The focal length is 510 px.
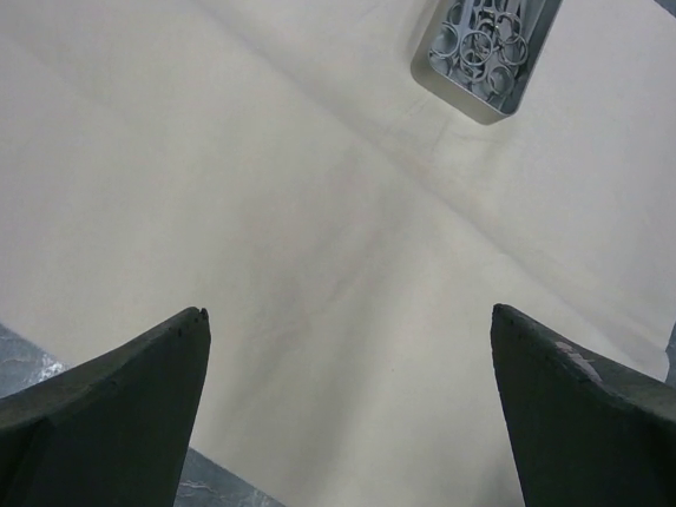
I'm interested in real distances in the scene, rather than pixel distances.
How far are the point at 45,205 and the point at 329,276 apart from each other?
18.7cm

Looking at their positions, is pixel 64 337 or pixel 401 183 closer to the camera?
pixel 64 337

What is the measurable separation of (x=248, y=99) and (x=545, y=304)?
29.3cm

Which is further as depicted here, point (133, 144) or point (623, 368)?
point (133, 144)

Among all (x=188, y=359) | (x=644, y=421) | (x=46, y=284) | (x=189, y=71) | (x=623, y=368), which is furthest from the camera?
(x=189, y=71)

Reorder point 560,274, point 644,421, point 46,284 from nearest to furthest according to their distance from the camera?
point 644,421, point 46,284, point 560,274

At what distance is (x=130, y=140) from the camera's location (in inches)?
13.04

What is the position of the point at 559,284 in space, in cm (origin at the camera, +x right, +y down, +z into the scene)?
(19.3, 2.7, 43.6)

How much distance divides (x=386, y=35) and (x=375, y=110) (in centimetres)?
6.0

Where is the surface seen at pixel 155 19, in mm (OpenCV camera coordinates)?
(-120, -154, 336)

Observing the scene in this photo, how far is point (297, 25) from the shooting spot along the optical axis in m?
0.366

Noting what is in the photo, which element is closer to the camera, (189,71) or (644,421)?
(644,421)

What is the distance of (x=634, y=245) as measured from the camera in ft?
1.524

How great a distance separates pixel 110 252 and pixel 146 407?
9.78 inches

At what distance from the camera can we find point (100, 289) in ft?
1.064

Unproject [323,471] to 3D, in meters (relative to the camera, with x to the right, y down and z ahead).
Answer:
(-0.010, 0.156, 0.365)

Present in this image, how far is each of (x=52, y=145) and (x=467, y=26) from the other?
0.316 meters

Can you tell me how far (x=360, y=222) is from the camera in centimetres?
37.8

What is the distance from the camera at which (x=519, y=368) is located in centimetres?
11.9

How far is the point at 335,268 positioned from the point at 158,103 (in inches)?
6.42

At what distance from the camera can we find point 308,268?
0.366 m

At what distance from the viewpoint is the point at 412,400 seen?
1.275 ft

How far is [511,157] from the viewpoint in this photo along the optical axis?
42.2 cm
